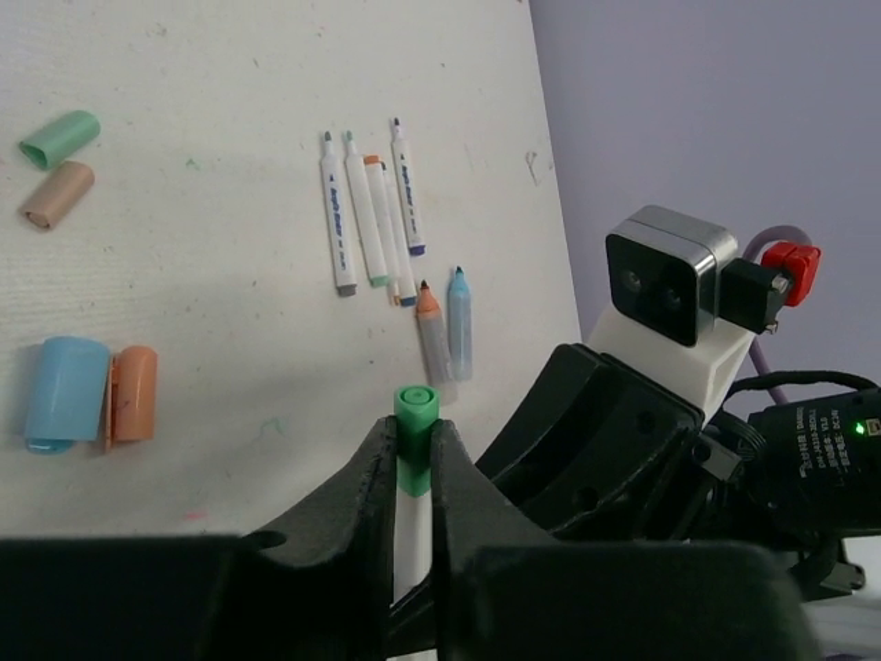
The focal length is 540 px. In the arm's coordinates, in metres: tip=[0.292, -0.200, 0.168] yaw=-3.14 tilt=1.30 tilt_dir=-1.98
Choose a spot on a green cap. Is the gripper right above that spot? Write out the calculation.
Green cap: at (416, 402)
Where the gripper would land: (149, 435)
Gap right in the image ≈ -0.009 m (measured parallel to the ground, though from here the point appears right of the landing spot)
Gap up in the image ≈ 0.004 m
Image right, in the arm's axes = (cos(yaw), sin(yaw)) = (cos(-3.14), sin(-3.14)) = (-1.000, -0.002)
Image up, in the arm's axes = (-sin(yaw), cos(yaw)) = (0.002, -1.000)
Move = gap right · image right + gap up · image up = -0.009 · (-1.000, -0.002) + 0.004 · (0.002, -1.000) = (0.009, -0.004) m
Goal = tip + move = (0.292, -0.200) + (0.009, -0.004) = (0.301, -0.204) m
Length of the move = √(0.009² + (-0.004)²) = 0.010 m
Lined up (within 0.02 m)? 0.010 < 0.02, so yes
